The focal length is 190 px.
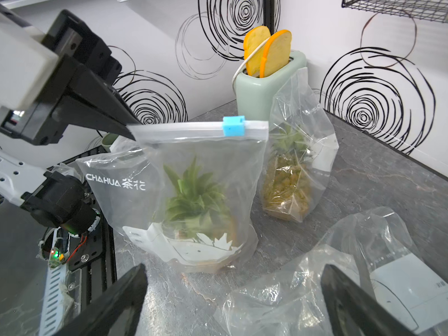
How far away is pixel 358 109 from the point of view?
54.4cm

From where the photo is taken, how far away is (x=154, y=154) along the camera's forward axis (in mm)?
178

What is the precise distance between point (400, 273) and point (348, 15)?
55.7cm

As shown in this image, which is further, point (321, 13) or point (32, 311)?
point (321, 13)

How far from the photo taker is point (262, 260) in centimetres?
35.9

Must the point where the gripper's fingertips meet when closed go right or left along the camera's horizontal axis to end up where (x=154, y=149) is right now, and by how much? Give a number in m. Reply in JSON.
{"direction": "left", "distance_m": 0.069}

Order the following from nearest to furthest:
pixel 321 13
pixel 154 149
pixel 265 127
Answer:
pixel 265 127, pixel 154 149, pixel 321 13

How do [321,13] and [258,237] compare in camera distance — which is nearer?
[258,237]

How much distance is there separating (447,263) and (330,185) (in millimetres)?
218

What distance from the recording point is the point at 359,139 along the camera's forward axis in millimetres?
510

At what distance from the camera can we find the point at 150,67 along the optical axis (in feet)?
2.068

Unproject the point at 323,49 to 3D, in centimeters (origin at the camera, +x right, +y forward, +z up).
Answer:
(31.2, 56.8, 34.7)

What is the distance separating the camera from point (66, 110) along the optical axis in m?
0.156

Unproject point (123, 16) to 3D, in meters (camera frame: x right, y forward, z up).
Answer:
(-0.278, 0.533, 0.390)

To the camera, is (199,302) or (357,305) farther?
(199,302)

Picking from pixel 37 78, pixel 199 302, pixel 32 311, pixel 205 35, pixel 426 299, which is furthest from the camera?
pixel 205 35

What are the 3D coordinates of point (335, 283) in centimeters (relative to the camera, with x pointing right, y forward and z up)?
(5.0, 8.1, -4.8)

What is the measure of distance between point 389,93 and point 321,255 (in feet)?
1.436

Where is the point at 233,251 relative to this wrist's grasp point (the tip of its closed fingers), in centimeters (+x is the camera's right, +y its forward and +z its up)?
(0.8, 17.4, -6.1)

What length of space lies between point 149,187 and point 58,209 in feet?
0.999

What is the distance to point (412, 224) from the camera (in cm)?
34.8

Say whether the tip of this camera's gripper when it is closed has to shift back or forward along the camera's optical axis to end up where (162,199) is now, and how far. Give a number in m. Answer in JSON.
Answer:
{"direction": "forward", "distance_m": 0.117}

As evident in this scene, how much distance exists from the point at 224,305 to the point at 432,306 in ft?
0.955

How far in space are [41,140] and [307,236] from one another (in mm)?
411

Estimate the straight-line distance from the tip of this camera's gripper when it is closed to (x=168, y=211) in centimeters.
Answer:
14.2

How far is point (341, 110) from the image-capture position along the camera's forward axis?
0.597 m

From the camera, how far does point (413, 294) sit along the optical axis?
24.5 cm
